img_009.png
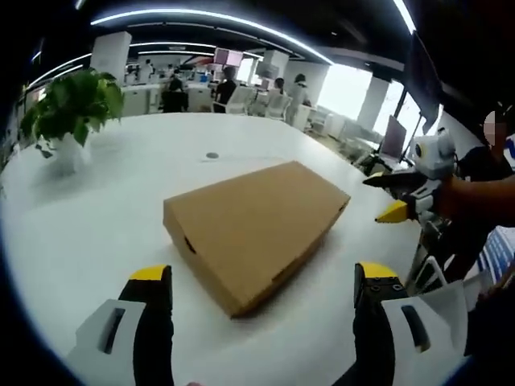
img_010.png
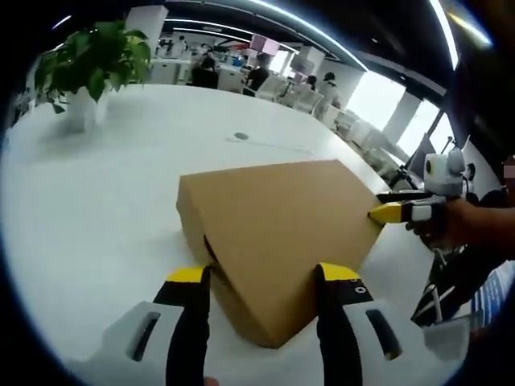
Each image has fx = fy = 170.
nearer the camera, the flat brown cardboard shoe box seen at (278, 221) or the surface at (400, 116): the flat brown cardboard shoe box seen at (278, 221)
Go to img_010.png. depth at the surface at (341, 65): 4.4 m
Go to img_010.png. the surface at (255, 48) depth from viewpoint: 2.3 m
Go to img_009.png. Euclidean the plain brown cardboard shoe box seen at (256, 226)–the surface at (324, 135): 5.0 m
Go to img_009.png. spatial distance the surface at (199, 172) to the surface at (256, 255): 0.3 m
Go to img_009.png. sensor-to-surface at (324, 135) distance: 4.5 m
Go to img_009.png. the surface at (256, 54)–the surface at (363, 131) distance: 5.2 m
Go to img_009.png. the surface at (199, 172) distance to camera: 0.4 m
